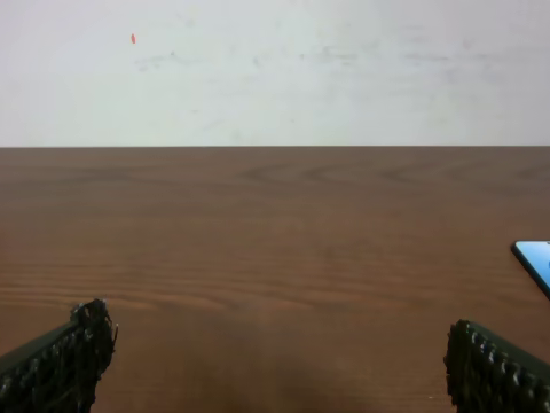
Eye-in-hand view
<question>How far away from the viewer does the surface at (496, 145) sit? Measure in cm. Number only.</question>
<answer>61.0</answer>
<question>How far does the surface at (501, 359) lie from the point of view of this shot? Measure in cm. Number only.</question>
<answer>7.6</answer>
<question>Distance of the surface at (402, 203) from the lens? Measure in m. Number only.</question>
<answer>0.462</answer>
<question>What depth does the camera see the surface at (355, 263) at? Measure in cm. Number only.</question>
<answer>36.6</answer>
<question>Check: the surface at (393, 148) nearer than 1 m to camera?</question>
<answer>yes</answer>
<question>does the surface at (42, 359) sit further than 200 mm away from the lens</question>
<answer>no</answer>
